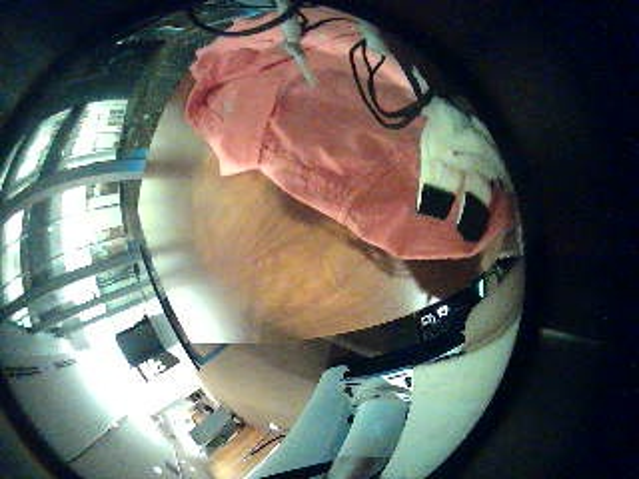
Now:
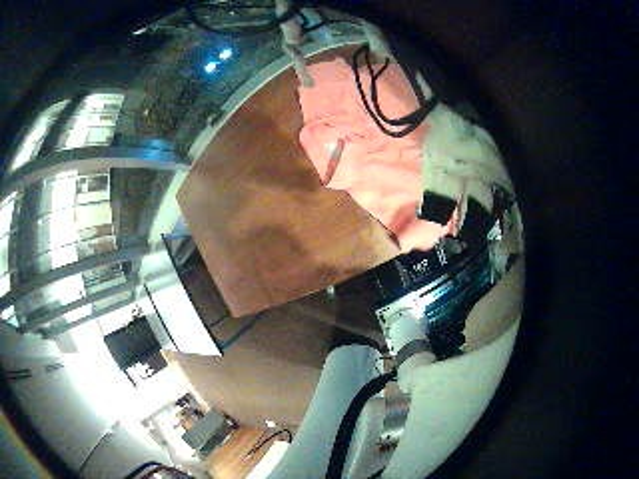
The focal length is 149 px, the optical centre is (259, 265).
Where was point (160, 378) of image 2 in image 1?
[173, 373]
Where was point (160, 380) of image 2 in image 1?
[173, 375]
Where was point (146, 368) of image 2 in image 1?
[158, 364]
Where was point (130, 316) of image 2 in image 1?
[143, 314]
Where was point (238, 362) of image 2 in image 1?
[240, 365]
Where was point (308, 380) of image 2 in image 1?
[307, 391]
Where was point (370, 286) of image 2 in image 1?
hidden
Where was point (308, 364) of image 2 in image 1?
[306, 376]
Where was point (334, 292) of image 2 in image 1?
hidden
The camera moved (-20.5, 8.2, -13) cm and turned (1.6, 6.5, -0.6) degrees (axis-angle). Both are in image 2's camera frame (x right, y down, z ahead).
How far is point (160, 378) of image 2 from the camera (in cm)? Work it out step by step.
Match in image 1: (173, 373)
Lens distortion: too large to triangulate
Depth ≈ 416.8 cm
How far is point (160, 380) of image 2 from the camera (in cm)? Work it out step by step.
Match in image 1: (173, 375)
Lens distortion: too large to triangulate
Depth ≈ 413.4 cm
